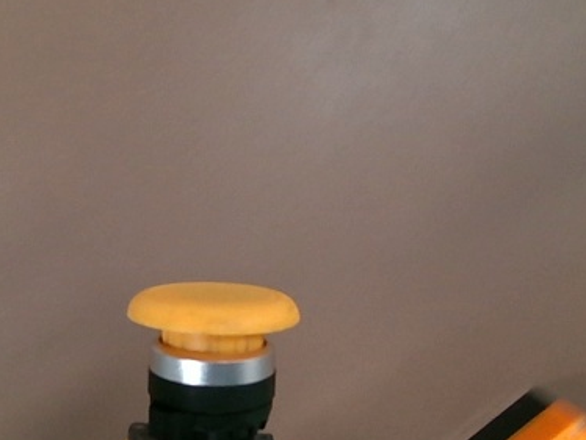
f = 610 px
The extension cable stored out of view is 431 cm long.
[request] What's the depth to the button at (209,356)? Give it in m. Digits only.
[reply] 0.126
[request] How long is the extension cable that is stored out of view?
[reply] 431 cm
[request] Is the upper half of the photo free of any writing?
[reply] Yes, it is.
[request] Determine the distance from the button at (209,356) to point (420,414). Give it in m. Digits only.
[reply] 0.357
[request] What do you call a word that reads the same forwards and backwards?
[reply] A word that reads the same both ways is called a palindrome.
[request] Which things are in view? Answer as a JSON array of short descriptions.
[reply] ["yellow push button with a silver ring and black base", "blurry orange and black object", "plain brownish-grey surface"]
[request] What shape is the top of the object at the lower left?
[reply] It is a wide, flattened dome, like a mushroom cap.
